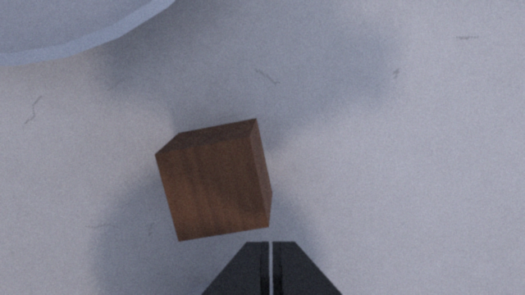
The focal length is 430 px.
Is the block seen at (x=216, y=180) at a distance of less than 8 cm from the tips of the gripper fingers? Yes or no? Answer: Yes.
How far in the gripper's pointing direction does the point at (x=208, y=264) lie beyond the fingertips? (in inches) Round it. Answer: 2 in.
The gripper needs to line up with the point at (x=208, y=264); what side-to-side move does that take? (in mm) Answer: 24 mm to the left.
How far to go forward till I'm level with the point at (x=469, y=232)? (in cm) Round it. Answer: 5 cm.
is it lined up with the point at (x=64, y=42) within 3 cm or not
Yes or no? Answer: No.
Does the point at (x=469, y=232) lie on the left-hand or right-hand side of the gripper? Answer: Right.
